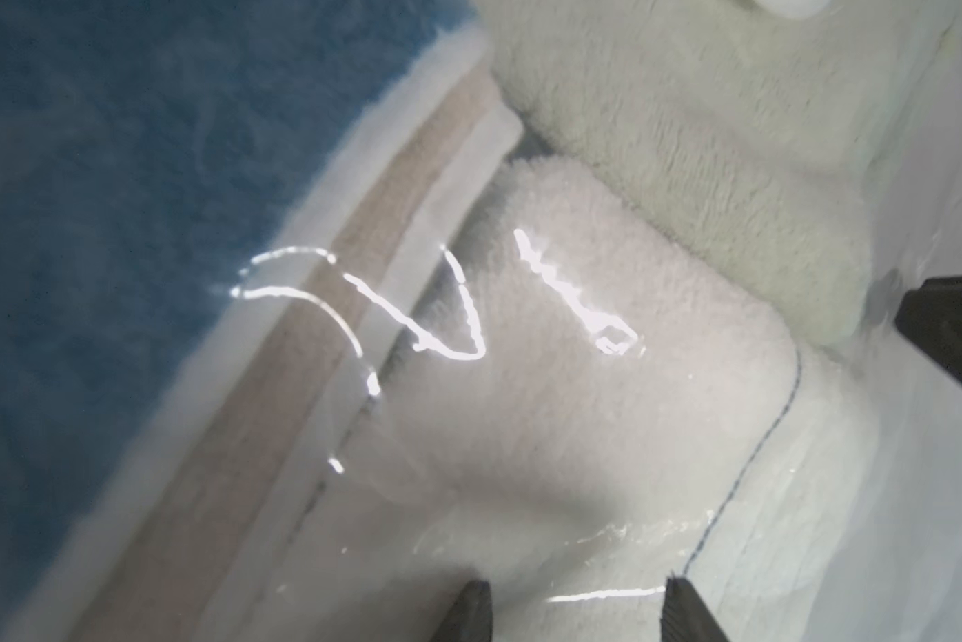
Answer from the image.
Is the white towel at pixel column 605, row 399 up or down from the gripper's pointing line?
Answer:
up
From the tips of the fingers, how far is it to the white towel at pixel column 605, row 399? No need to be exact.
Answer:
4cm
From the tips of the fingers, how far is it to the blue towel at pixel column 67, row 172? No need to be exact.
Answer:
9cm
